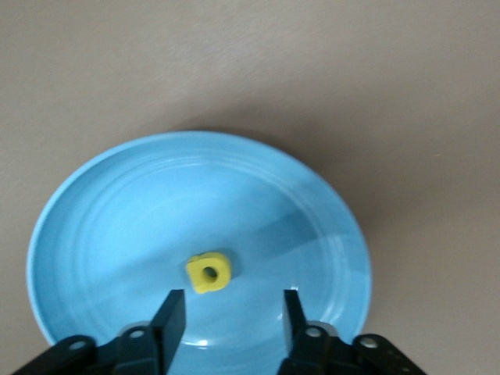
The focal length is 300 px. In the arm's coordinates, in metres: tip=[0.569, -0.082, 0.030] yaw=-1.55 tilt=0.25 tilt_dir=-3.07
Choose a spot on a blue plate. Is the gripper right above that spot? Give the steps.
Blue plate: pixel (101, 203)
Where the gripper would land: (235, 275)
Gap right in the picture ~ -0.072 m
Gap up in the picture ~ 0.053 m
Picture right, in the arm's axes = (cos(yaw), sin(yaw)) = (cos(-1.55), sin(-1.55)) = (0.021, -1.000)
Picture up, in the arm's axes = (-sin(yaw), cos(yaw)) = (1.000, 0.021)
Move = gap right * picture right + gap up * picture up = -0.072 * (0.021, -1.000) + 0.053 * (1.000, 0.021) = (0.051, 0.073) m
New position = tip + move = (0.569, -0.082) + (0.051, 0.073) = (0.620, -0.009) m
Distance to move = sqrt(0.051**2 + 0.073**2) = 0.089 m
Lined up (within 0.02 m)? 0.089 >= 0.02, so no
